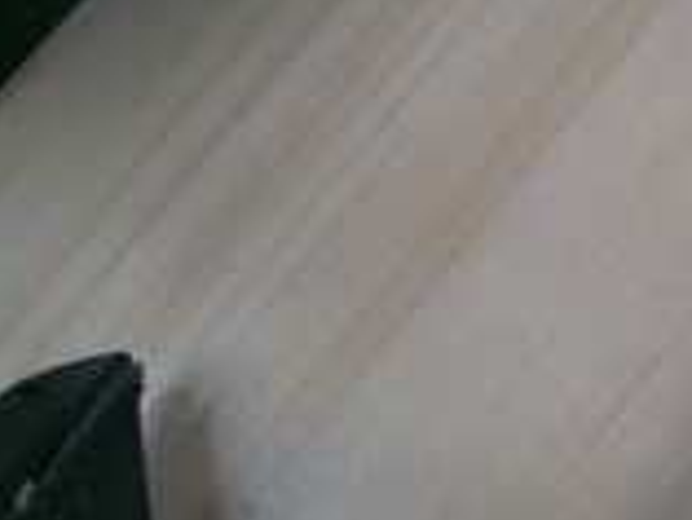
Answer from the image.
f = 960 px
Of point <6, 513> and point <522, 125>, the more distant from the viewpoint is point <522, 125>.
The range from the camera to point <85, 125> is 11.9cm.
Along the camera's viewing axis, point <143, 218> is 11.5cm out.
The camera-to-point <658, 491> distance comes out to 10.0cm.
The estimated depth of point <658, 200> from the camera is 11.1cm.
